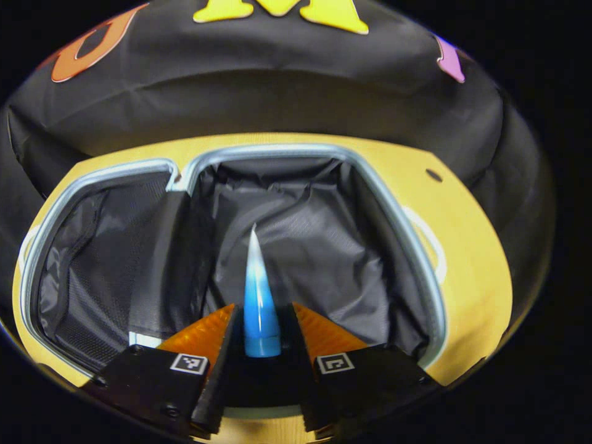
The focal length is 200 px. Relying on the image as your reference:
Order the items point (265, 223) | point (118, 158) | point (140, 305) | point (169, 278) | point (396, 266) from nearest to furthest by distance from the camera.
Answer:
point (140, 305) < point (169, 278) < point (396, 266) < point (265, 223) < point (118, 158)

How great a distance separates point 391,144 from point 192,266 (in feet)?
1.812

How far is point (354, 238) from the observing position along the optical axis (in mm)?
220

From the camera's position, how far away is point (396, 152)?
43.5 centimetres

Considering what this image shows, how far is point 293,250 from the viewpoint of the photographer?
0.686 ft

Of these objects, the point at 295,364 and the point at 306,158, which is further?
the point at 306,158

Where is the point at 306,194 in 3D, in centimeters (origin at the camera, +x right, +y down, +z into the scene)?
(1.5, -4.1, 25.8)

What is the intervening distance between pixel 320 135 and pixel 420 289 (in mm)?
402

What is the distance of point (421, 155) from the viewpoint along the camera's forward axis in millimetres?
460

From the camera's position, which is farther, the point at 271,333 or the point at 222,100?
the point at 222,100

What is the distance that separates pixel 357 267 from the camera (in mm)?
201

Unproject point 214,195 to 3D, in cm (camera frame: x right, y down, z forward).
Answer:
(-10.4, -4.0, 23.5)

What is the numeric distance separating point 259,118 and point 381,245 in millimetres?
351

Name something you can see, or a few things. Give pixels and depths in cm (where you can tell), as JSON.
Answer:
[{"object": "blue tube", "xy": [259, 296]}, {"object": "open suitcase", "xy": [417, 246], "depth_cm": 15.7}]

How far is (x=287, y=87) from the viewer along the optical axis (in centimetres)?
29.4

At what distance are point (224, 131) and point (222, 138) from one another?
2.0cm

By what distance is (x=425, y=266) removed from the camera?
0.478ft

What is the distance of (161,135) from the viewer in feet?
1.034
